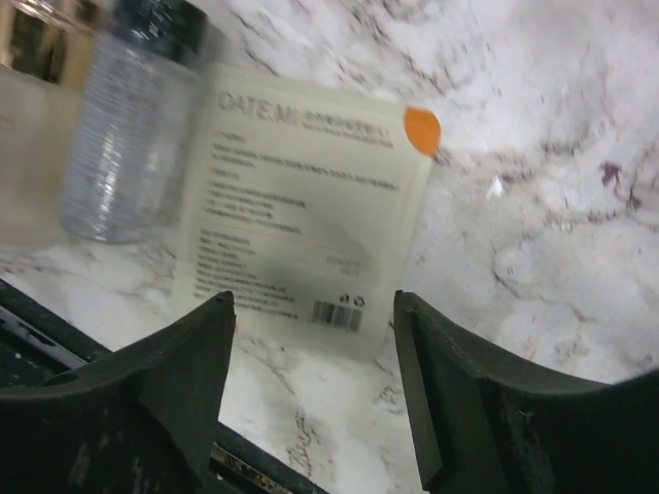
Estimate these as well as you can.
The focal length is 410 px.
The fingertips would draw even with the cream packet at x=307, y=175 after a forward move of 50 mm.
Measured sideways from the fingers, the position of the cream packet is 4 mm left.
